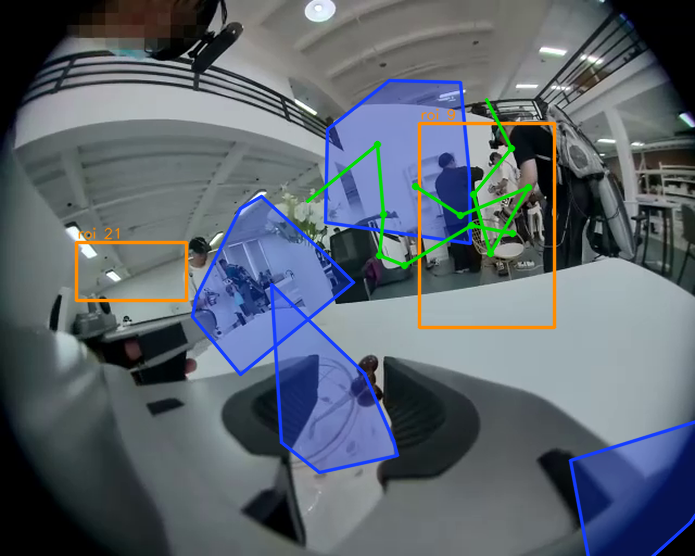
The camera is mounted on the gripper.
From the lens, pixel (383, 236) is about 2.47 m away.
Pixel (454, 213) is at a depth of 1.81 m.
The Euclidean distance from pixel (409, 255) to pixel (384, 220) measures 1.12 m.
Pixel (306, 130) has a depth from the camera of 2.30 m.
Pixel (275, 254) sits 5.98 m from the camera.
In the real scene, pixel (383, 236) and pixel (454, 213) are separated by 1.06 m, point to point.
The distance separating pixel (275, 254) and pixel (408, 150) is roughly 5.50 m.
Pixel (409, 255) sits 3.22 m from the camera.
